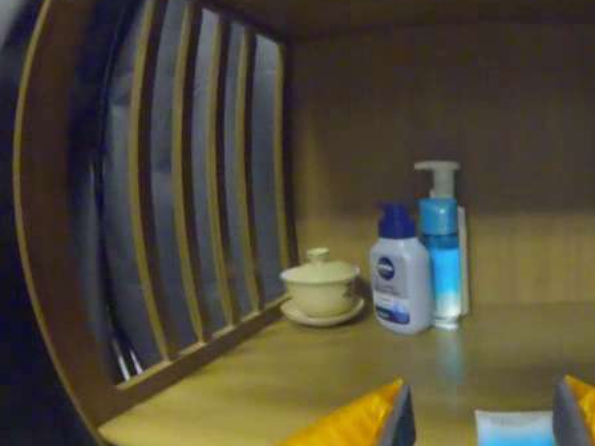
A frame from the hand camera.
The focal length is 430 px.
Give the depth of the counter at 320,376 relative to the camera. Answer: About 12.9 in.
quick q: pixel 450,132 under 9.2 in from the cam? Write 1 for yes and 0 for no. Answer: 0
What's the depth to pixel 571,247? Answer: About 15.5 in.
